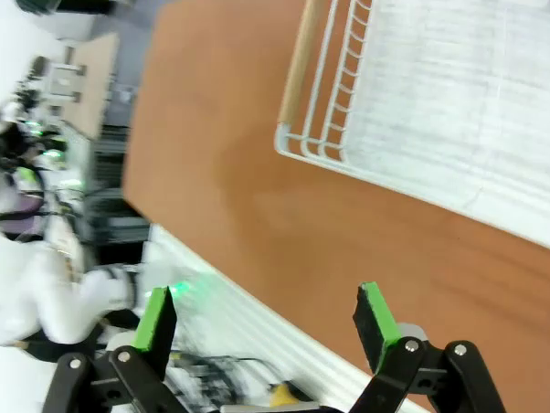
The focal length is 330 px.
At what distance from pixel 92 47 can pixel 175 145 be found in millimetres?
1635

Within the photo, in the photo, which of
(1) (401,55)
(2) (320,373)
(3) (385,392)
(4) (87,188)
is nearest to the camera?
(3) (385,392)

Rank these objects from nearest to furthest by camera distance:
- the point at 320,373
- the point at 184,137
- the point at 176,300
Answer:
the point at 320,373 → the point at 184,137 → the point at 176,300

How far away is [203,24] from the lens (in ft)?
2.221

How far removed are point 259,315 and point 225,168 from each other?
32.7 cm

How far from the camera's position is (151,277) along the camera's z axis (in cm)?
85.8

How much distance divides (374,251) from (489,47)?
0.986 ft

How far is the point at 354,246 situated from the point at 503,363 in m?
0.249

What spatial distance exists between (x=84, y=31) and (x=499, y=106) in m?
5.686

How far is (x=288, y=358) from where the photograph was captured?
64.3 cm

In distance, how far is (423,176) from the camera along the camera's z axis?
14.56 inches

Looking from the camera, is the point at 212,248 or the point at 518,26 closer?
the point at 518,26

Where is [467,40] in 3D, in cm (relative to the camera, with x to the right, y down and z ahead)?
(23.6, -20.4, 32.1)

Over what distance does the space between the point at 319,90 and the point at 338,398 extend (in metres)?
0.550

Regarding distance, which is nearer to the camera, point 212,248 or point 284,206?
point 284,206

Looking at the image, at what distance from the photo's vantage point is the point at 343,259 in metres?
0.444

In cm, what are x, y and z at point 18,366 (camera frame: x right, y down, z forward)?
(-220.9, 136.7, 197.7)

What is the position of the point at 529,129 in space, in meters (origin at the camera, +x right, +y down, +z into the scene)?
(0.279, -0.086, 0.279)

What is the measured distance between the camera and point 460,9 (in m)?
0.322

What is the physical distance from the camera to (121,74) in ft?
10.638

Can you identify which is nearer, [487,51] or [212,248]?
[487,51]

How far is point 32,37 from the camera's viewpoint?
11.333 ft

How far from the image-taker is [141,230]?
7.053ft
